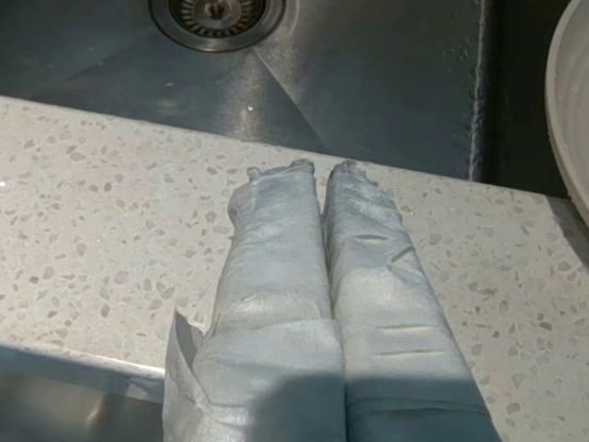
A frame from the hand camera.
Note to self: check how much farther the spot at pixel [152, 49] is from the camera than the spot at pixel [523, 299]. Report lengths in cm. -> 33.2cm
Say which is nearer to the lens: the spot at pixel [517, 384] or the spot at pixel [384, 69]. -> the spot at pixel [517, 384]
farther from camera: the spot at pixel [131, 360] or the spot at pixel [238, 37]? -> the spot at pixel [238, 37]
Camera distance of the spot at pixel [437, 111]? Report lengths in cm. -> 56.4cm
